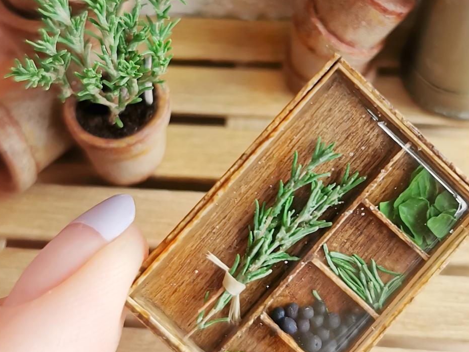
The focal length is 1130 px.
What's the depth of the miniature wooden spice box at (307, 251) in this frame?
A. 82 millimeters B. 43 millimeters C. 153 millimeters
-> C.
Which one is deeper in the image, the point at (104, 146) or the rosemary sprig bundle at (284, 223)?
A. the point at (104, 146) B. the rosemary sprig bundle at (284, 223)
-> A.
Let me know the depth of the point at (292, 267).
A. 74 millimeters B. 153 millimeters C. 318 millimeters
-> B.
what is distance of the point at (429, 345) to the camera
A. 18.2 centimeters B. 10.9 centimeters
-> A.
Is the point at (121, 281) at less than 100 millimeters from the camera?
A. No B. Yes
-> A.
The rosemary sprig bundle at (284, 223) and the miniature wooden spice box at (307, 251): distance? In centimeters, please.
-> 0.5 centimeters
